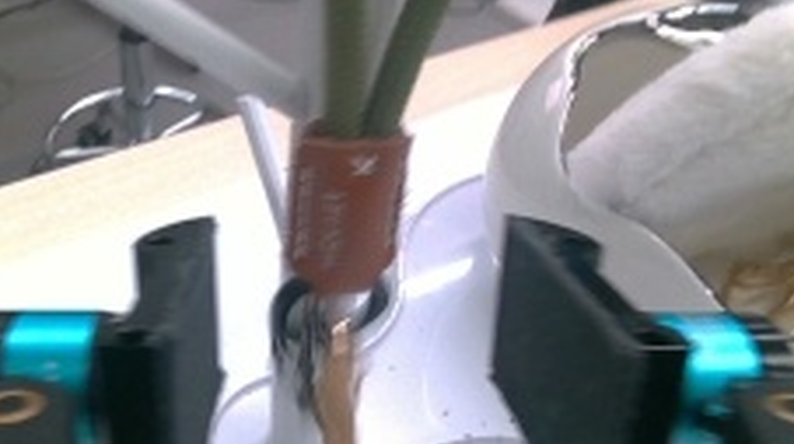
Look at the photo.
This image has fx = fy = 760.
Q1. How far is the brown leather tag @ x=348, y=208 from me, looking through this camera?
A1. The brown leather tag @ x=348, y=208 sits 15.0 centimeters from the camera.

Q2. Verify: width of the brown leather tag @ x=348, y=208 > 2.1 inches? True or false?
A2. False.

